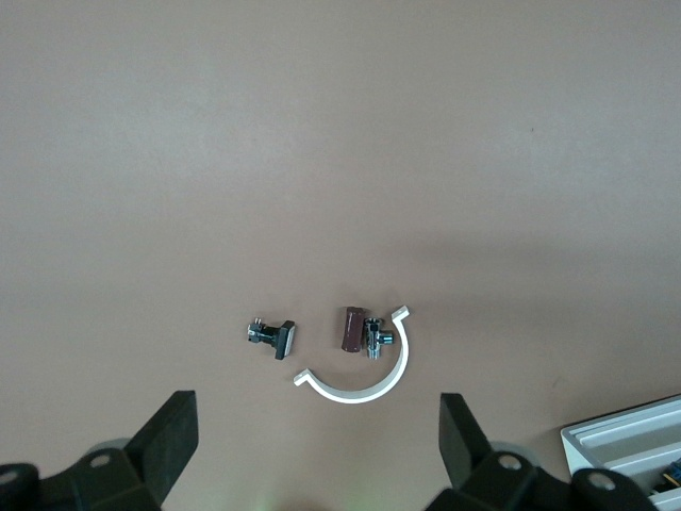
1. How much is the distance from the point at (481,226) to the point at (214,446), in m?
about 0.530 metres
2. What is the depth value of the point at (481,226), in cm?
about 59.2 centimetres
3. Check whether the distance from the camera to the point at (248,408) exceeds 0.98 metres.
no
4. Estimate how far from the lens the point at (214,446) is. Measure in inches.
about 25.4 inches
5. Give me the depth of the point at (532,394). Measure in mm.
about 643 millimetres
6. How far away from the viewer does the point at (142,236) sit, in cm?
about 58.3 centimetres
